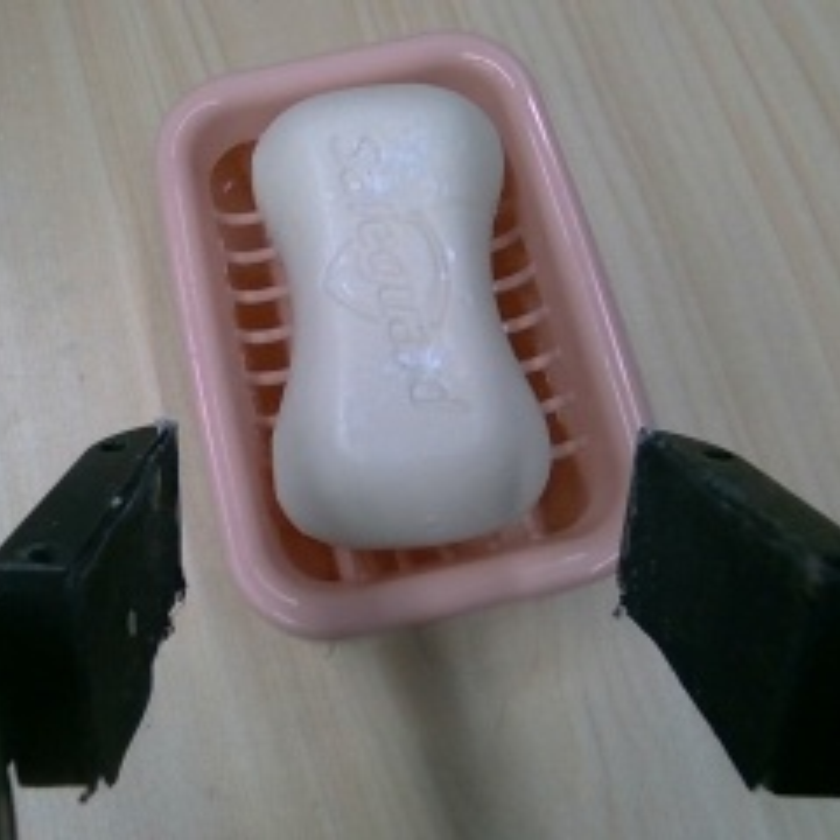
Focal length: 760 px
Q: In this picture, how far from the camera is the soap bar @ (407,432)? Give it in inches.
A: 5.2 inches
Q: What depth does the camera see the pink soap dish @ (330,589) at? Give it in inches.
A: 5.6 inches
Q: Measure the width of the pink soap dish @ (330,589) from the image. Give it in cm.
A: 8.5 centimetres
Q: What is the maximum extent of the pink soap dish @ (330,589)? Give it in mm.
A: 120 millimetres
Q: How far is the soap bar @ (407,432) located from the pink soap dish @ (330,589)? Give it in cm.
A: 3.4 centimetres
